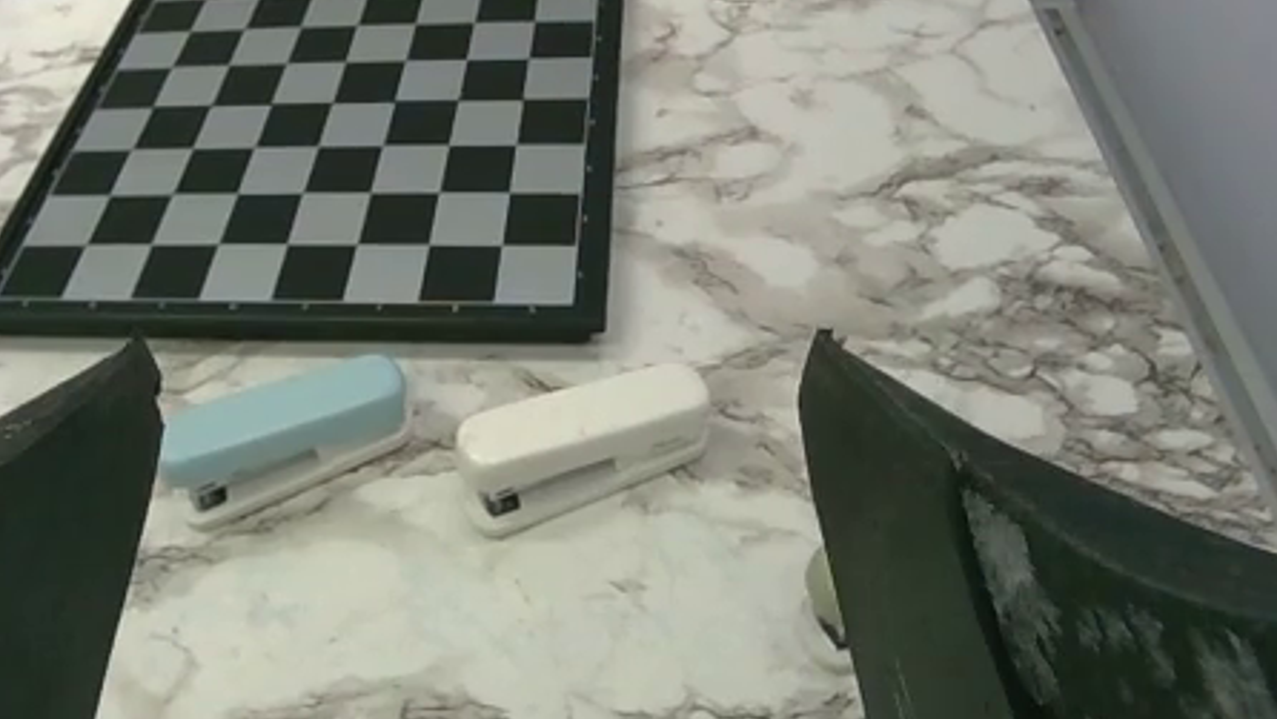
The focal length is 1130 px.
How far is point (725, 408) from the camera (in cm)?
48.8
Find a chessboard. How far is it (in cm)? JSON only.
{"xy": [353, 141], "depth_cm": 60.4}
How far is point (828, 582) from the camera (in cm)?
40.9
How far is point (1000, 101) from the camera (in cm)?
60.6
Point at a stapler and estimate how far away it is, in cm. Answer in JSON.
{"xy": [556, 451], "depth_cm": 43.1}
